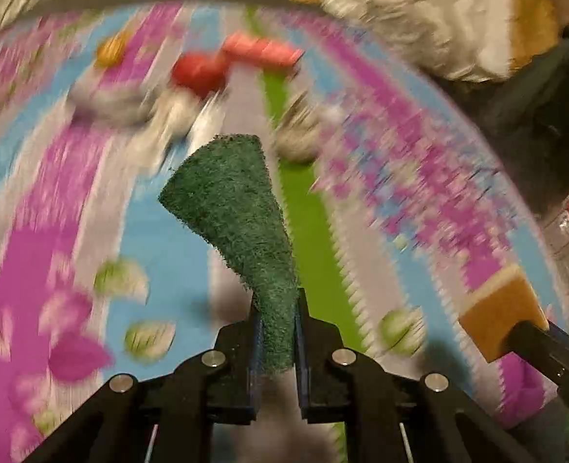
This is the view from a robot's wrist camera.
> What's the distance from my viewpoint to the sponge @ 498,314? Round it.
about 0.12 m
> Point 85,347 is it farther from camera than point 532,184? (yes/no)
no
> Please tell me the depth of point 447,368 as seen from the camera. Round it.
about 0.20 m
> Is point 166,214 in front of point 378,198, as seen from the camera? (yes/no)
yes
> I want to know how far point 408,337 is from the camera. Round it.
about 0.21 m
